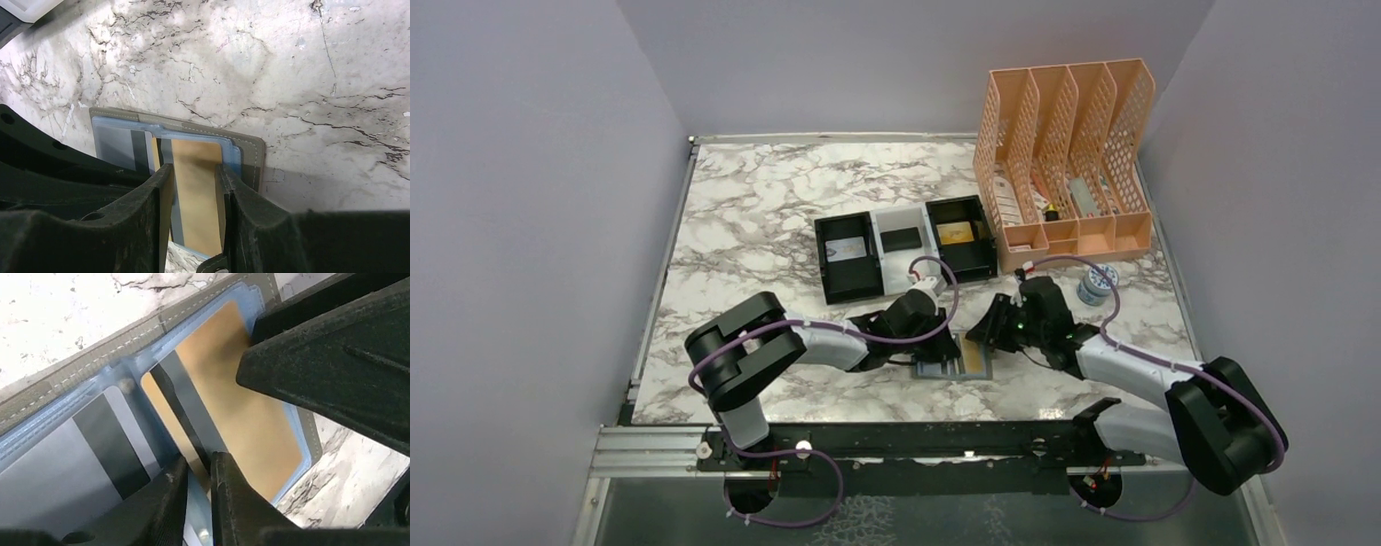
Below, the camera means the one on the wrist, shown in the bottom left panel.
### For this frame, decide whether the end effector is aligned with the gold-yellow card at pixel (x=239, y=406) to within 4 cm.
Yes

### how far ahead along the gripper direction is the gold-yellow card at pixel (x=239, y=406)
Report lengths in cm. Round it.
2 cm forward.

